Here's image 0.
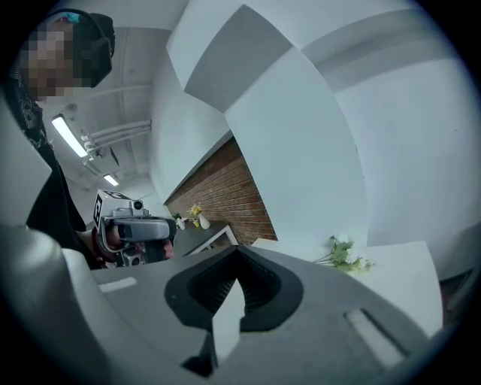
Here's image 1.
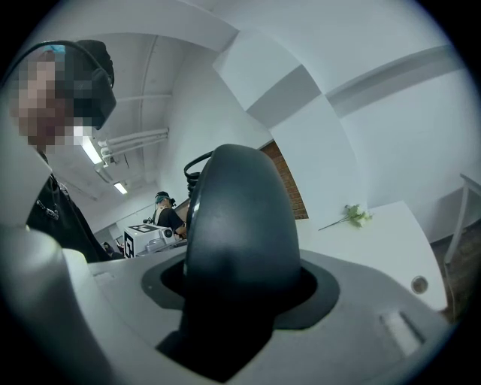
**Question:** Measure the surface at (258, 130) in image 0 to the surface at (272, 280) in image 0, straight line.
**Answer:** My estimate is 15.2 in.

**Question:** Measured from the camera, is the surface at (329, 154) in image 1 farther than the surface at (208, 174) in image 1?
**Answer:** Yes

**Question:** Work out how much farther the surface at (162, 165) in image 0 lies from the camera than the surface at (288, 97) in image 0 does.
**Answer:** Roughly 38.5 in farther from the camera.

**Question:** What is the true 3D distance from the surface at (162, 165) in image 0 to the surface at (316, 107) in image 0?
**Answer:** Roughly 61.0 in.

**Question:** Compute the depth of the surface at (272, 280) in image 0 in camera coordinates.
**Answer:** Estimated at 2.4 in.

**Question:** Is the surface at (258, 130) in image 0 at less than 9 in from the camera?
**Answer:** No

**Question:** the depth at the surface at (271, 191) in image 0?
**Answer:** Around 16.1 in.

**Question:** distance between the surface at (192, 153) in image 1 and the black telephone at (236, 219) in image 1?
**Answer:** roughly 45.6 in

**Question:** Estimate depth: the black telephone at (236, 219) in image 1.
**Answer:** 2.8 in, roughly.

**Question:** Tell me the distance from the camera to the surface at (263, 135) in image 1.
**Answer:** I'd say 22.3 in.

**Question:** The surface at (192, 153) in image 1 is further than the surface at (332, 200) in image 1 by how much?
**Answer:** About 23.5 in.

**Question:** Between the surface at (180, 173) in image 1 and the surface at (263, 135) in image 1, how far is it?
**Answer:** 49.0 in

